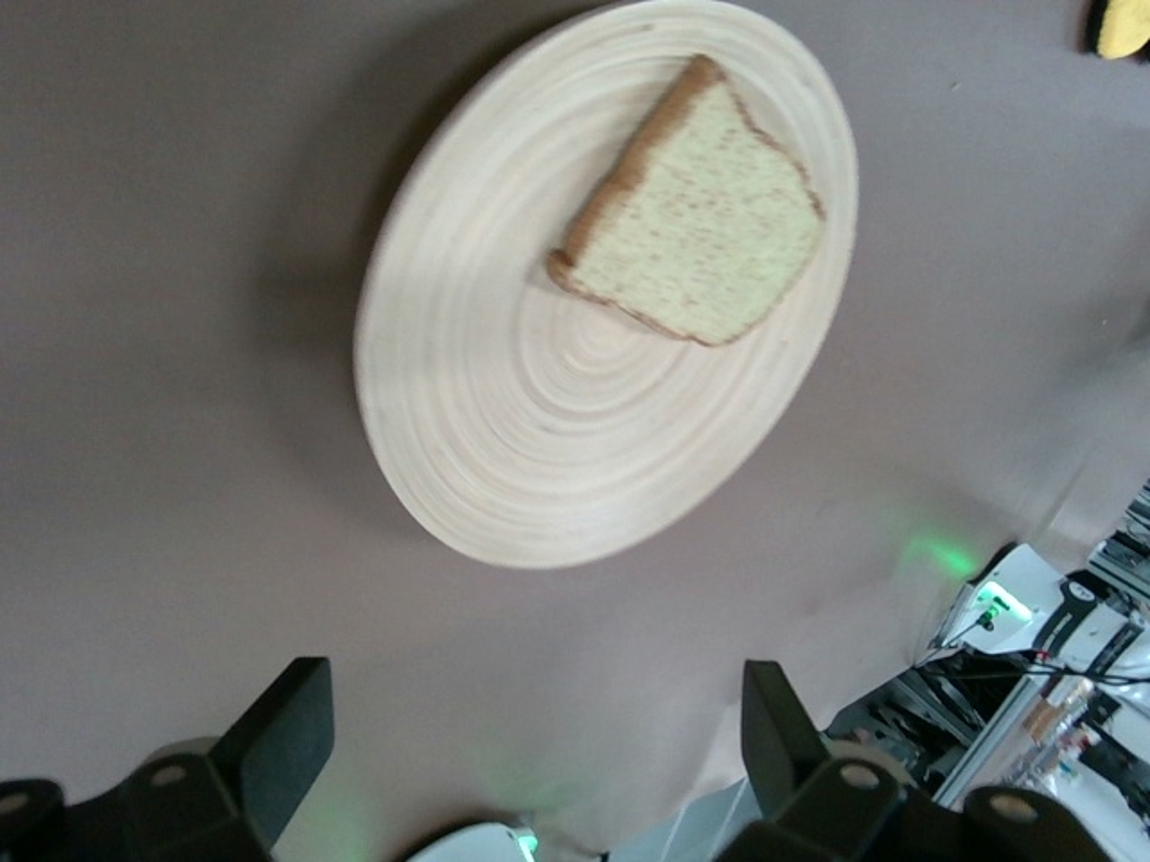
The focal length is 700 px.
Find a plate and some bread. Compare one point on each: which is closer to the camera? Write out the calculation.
Plate: pixel (545, 430), depth ~ 39.3 cm
Bread: pixel (701, 228), depth ~ 34.9 cm
Depths: 34.9 < 39.3
Answer: bread
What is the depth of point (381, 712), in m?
0.47
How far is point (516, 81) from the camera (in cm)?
25.7
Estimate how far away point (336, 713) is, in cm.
44.3
